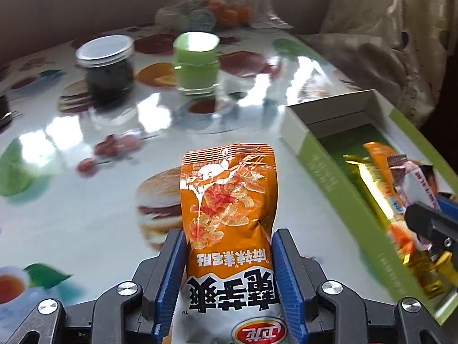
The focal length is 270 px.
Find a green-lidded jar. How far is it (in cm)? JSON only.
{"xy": [195, 48], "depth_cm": 28.0}
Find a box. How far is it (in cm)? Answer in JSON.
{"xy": [325, 129], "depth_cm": 29.3}
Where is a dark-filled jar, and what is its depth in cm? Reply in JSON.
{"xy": [104, 57], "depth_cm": 26.8}
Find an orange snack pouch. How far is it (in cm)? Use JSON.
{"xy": [229, 320], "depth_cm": 9.4}
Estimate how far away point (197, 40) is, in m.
0.289
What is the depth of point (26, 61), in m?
0.378
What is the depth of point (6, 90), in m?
0.318
